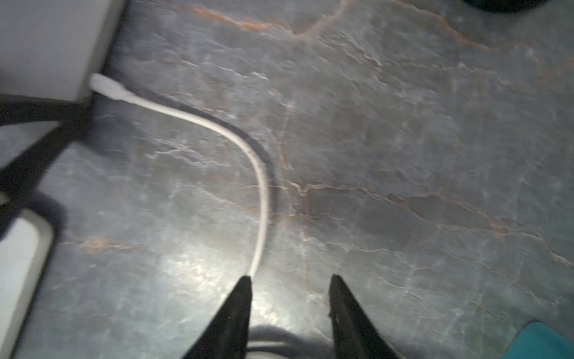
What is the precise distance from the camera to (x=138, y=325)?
14.2cm

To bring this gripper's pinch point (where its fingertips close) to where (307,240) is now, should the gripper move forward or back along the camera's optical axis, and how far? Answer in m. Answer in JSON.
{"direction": "forward", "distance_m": 0.037}

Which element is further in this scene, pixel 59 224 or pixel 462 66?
pixel 59 224

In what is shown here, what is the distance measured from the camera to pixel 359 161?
5.05 inches

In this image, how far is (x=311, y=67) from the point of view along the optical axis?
12.8 cm

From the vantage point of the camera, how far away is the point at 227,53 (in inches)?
5.16

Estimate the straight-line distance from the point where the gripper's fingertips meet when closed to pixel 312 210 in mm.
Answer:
50

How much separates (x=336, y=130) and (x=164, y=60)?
0.400ft

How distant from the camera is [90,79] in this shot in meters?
0.129

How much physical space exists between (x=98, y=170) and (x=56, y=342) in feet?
0.404

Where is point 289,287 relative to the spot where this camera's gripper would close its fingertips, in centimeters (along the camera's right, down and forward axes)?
(0.1, 1.9, 3.9)

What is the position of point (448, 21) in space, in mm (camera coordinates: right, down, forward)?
(99, -88, 122)

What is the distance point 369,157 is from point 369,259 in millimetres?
61

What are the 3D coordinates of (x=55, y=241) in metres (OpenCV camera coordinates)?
(-0.165, 0.044, 0.144)

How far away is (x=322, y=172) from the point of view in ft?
0.426

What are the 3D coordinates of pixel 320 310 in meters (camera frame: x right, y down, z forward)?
(0.022, 0.083, 0.133)

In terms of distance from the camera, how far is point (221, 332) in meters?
0.063

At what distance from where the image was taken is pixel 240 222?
0.441 feet

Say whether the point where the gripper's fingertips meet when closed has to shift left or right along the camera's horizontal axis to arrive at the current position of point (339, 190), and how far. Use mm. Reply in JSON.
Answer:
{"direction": "right", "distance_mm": 33}

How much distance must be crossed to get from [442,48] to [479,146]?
61mm

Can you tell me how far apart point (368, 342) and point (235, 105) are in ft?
0.421

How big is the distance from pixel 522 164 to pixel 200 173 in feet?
0.663

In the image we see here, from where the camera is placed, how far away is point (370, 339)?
61 mm
